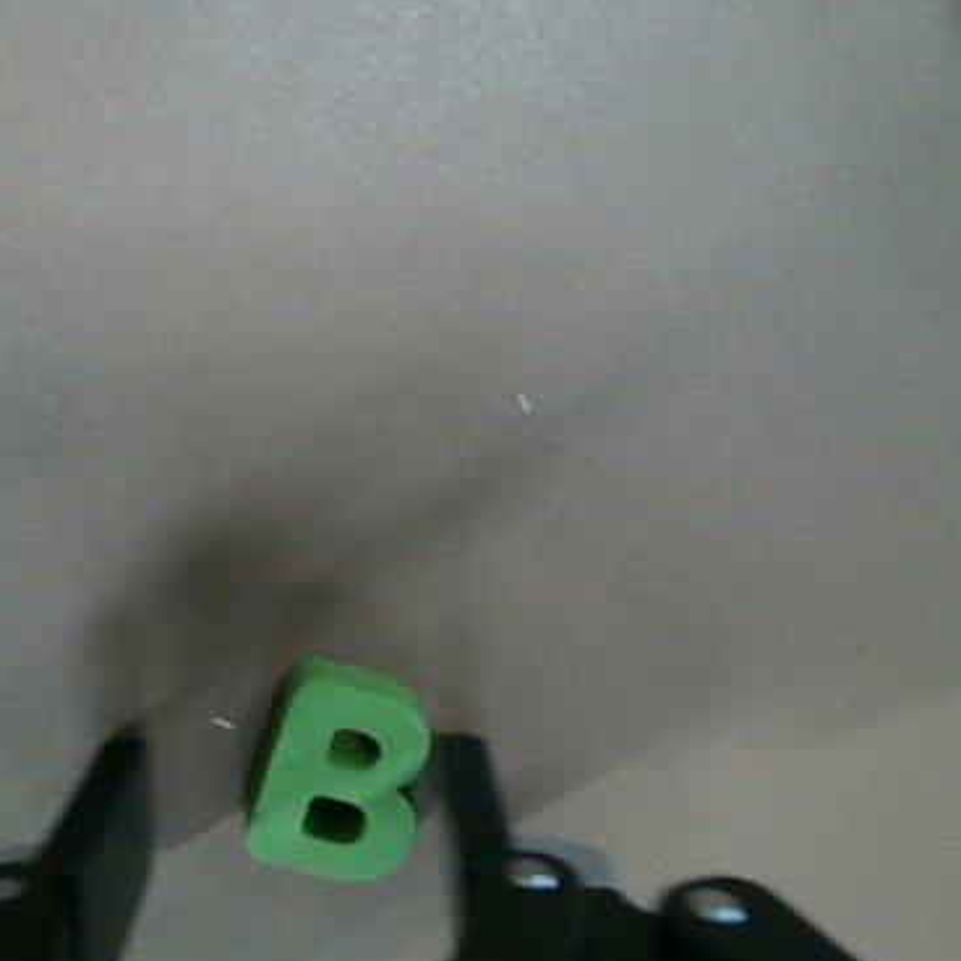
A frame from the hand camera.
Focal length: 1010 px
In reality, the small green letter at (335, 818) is 2 cm wide.
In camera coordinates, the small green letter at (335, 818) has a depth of 15 cm.
